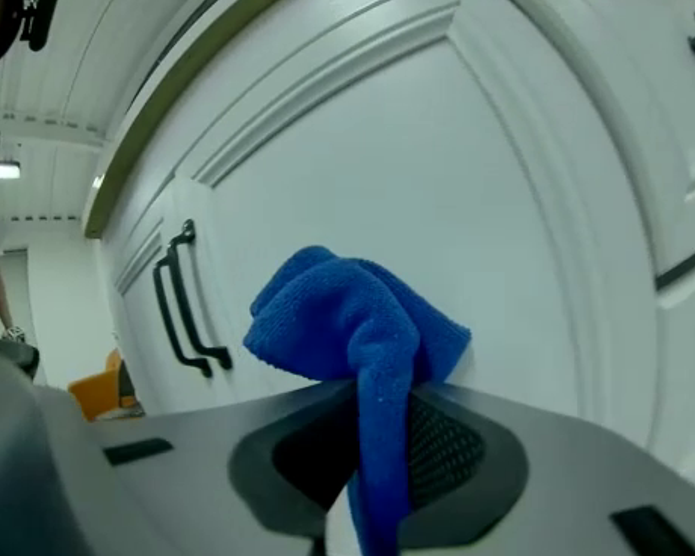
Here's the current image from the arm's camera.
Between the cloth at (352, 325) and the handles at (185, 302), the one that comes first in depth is the cloth.
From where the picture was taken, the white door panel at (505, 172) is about 85 millimeters away.
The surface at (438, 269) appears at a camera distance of 105 millimeters.
